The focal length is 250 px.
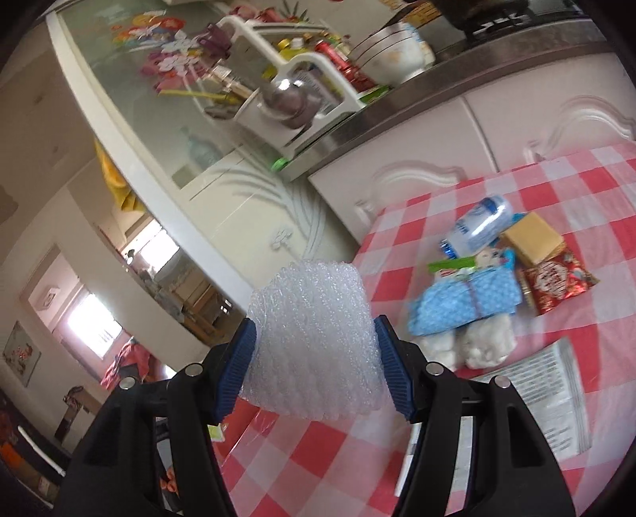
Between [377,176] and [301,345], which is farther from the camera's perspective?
[377,176]

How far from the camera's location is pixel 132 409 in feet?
0.16

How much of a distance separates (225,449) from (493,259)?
549 millimetres

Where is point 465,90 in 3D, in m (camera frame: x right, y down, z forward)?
(0.229, -0.257, 0.249)

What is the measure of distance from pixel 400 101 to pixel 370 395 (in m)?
0.40

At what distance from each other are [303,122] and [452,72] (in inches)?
11.66

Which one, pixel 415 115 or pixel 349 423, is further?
pixel 415 115

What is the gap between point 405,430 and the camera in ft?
0.52

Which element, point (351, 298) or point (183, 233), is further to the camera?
point (183, 233)

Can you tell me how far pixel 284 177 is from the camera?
0.58 m

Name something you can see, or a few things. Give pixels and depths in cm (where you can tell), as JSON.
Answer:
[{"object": "blue dotted packet", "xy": [469, 298], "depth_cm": 16.2}, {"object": "printed leaflet", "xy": [553, 398]}, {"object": "tan sponge block", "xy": [533, 239]}, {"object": "red wrapper", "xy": [557, 282]}, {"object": "crushed plastic bottle", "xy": [477, 227], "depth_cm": 20.5}]

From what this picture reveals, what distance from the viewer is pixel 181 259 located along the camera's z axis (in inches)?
79.39

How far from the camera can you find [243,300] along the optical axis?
0.50 m

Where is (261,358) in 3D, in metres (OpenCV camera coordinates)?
(-0.023, 0.044, 0.100)

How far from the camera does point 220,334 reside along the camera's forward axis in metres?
2.31

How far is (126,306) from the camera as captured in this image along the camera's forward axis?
1718 mm

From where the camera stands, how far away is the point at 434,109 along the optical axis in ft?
1.00

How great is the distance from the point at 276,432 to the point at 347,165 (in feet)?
1.63
